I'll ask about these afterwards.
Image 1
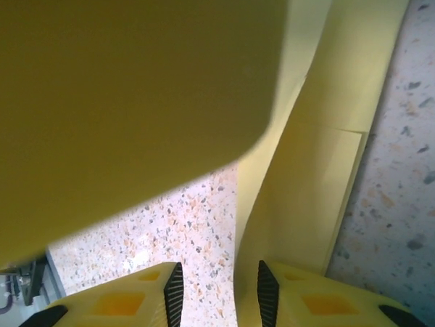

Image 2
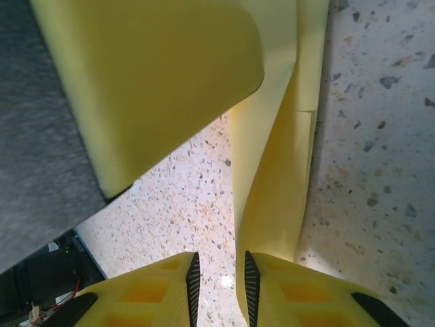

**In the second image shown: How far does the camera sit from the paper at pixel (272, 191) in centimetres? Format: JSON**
{"result_cm": 10.2}

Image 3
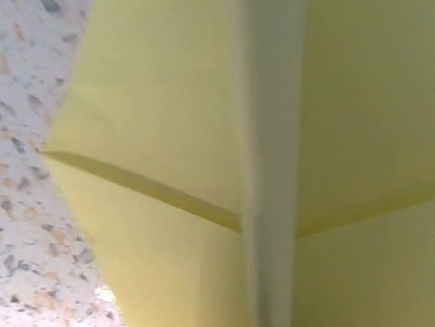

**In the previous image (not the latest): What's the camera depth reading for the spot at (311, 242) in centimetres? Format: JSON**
{"result_cm": 9.9}

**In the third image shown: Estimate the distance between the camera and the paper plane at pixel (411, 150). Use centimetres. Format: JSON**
{"result_cm": 8.6}

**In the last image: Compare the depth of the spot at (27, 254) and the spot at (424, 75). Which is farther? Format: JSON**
{"result": "spot at (27, 254)"}

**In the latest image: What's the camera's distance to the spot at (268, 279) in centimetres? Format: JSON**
{"result_cm": 9.7}

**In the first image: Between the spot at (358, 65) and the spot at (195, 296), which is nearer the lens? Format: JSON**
{"result": "spot at (358, 65)"}

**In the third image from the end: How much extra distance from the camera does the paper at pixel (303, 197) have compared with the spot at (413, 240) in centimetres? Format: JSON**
{"result_cm": 2.1}

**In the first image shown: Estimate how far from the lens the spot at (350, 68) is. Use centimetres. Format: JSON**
{"result_cm": 8.1}

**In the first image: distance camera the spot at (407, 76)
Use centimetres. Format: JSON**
{"result_cm": 7.3}

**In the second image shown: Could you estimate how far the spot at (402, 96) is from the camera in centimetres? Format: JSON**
{"result_cm": 7.1}

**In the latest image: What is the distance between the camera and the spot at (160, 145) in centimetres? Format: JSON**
{"result_cm": 9.8}

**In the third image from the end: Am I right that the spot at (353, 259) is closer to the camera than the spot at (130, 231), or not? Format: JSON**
{"result": true}

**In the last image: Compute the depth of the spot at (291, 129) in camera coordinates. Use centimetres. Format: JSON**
{"result_cm": 9.2}

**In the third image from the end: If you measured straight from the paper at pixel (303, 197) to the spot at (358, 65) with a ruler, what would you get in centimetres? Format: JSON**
{"result_cm": 4.2}

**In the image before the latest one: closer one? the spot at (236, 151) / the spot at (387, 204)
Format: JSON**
{"result": "spot at (387, 204)"}

